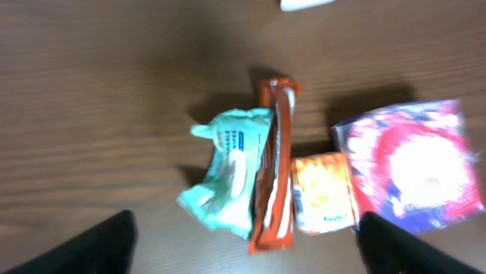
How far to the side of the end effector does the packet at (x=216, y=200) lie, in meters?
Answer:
0.024 meters to the left
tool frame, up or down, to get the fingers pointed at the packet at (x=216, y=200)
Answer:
down
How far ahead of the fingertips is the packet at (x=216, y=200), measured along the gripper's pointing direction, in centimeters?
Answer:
9.9 centimeters
